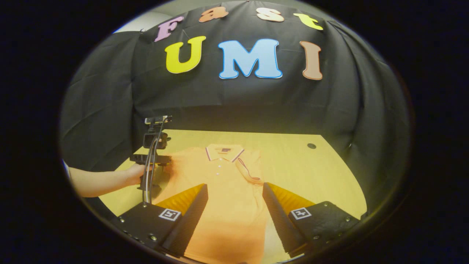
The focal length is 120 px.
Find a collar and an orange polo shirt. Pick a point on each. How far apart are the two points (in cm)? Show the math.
Collar: at (215, 149), depth ≈ 53.5 cm
Orange polo shirt: at (222, 166), depth ≈ 42.9 cm
Difference across the image ≈ 7.0 cm
Depth difference = 53.5 - 42.9 = 10.6 cm
Distance = sqrt(difference across the image^2 + depth difference^2) = sqrt(7.0^2 + 10.6^2) = 12.7 cm
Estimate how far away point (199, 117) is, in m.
0.70
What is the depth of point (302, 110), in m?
0.61
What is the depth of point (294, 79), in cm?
53.1
